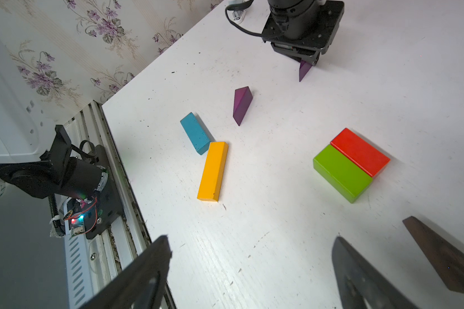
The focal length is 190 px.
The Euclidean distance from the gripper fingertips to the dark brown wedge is 0.192 m.
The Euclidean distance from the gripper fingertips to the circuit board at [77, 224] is 0.385 m.
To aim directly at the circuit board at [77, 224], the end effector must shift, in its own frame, down.
